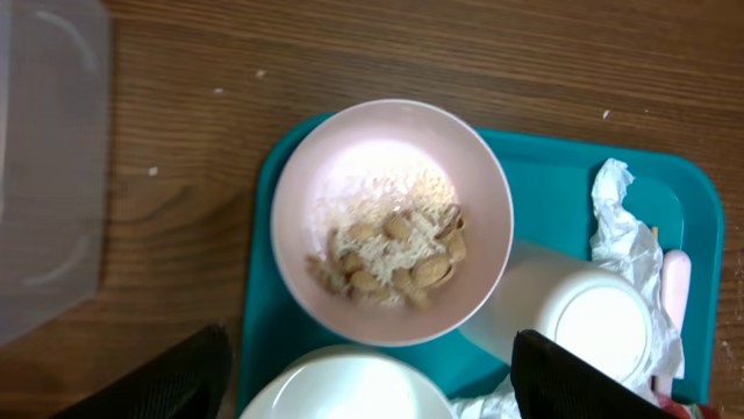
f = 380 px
Suppose the picture is shown in a mirror. Does the cup then appear on the right?
no
If the camera panned left, would the cup's distance from the centre of the view grow?
yes
